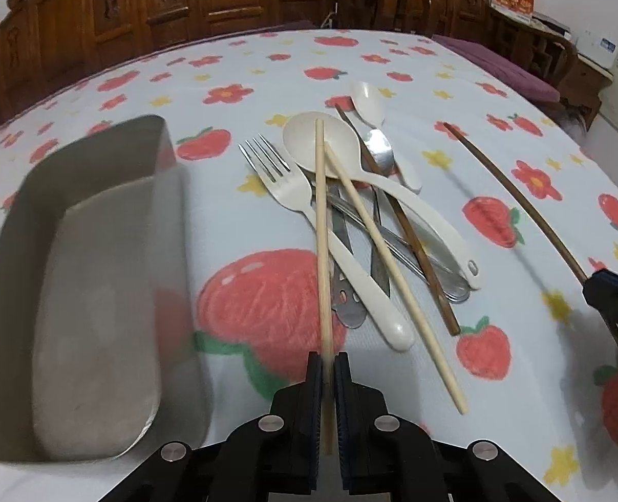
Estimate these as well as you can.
Prompt: Do you have the strawberry-print tablecloth in sight? (Y/N)
Response: Y

Prompt: Calculate the distance from the steel tray near (88, 294) to point (106, 95). Reply in plain English.
Response: roughly 0.385 metres

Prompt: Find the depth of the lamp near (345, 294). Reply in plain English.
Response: I don't see a lamp.

Prompt: Which is nearer in depth, the pale bamboo chopstick near (322, 222) or point (240, 26)? Reply in plain English.
Response: It's the pale bamboo chopstick near (322, 222).

